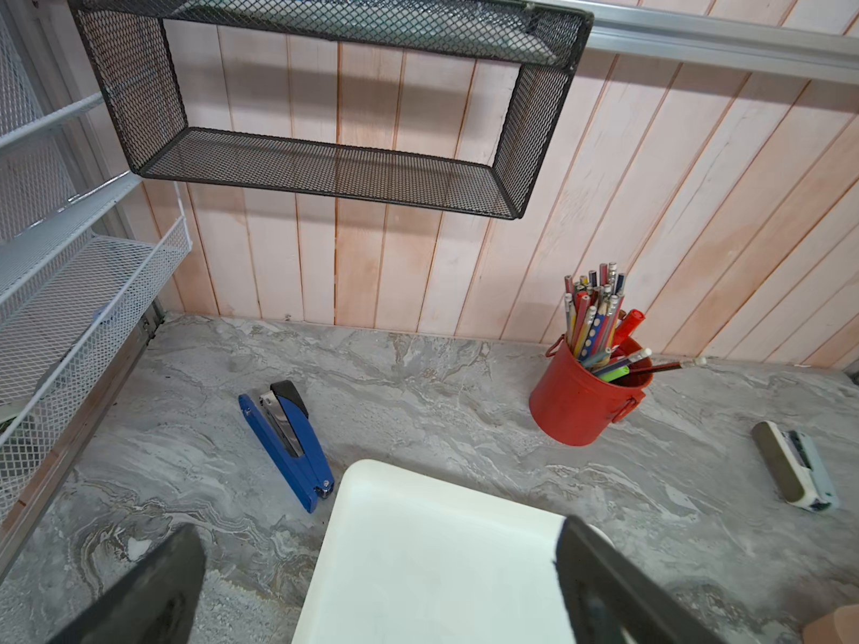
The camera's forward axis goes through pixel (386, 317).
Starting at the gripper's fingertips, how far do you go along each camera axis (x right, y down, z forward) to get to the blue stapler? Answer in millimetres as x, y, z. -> -103, 59, 305
